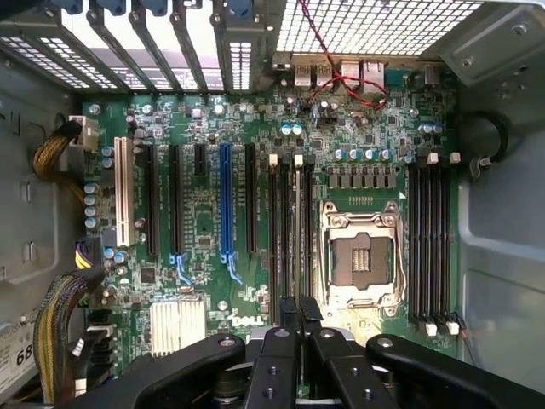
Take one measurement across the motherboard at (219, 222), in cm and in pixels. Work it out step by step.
Actual span ≈ 32.1 cm
Opposite edges: (86, 229), (455, 210)
Span in pixels = √((455 - 86)² + (229 - 210)²) = 369 px
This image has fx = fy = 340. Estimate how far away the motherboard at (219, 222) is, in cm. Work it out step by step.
Distance = focal length · actual span / span in pixels = 340 · 32.1 / 369 = 29.6 cm
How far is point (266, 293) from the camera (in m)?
0.29
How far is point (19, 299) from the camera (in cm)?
20.3
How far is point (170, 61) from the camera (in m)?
0.22
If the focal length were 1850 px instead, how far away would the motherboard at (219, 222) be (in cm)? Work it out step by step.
Distance = focal length · actual span / span in pixels = 1850 · 32.1 / 369 = 160.9 cm
